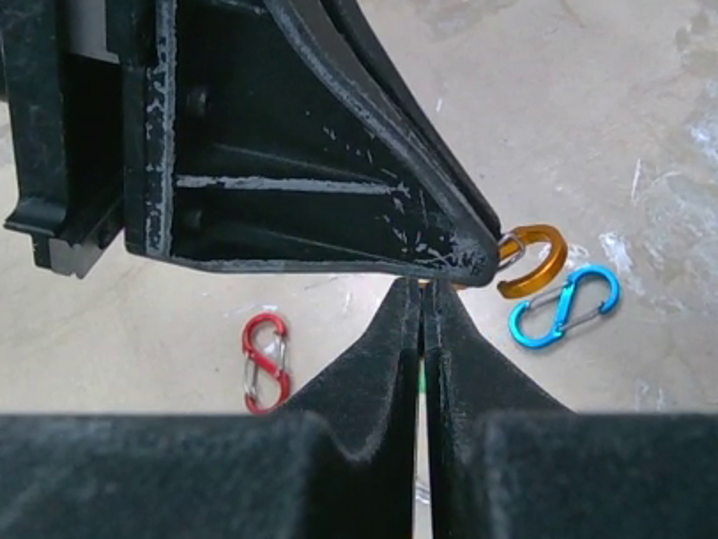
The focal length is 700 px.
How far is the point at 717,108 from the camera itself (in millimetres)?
313

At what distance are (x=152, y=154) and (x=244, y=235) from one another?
3.2 centimetres

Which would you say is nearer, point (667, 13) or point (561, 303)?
point (561, 303)

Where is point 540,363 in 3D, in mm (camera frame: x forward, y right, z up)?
(301, 79, -41)

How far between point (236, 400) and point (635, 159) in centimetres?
22.5

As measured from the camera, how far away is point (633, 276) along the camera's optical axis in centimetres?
29.9

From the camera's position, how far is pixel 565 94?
34.7 centimetres

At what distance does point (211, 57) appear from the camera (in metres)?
0.143

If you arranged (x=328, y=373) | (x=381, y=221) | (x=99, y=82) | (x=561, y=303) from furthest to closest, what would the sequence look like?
1. (x=561, y=303)
2. (x=381, y=221)
3. (x=99, y=82)
4. (x=328, y=373)

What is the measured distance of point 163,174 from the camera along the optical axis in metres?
0.145

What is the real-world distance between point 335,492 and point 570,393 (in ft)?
0.880

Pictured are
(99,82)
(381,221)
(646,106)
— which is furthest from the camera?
(646,106)

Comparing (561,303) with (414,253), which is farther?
(561,303)

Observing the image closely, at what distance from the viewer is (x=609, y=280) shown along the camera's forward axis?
0.979 ft

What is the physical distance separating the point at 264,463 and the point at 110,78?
125mm

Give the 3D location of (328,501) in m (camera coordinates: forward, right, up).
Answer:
(0.041, -0.002, -0.013)

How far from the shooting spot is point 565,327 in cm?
29.9

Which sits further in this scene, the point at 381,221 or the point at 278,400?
the point at 278,400

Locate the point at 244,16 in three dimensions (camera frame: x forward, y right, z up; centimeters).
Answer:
(13.7, -2.3, 5.0)

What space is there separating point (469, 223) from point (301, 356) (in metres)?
0.197

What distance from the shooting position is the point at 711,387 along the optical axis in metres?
0.271

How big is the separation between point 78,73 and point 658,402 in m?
0.244

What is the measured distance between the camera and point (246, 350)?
1.164 feet
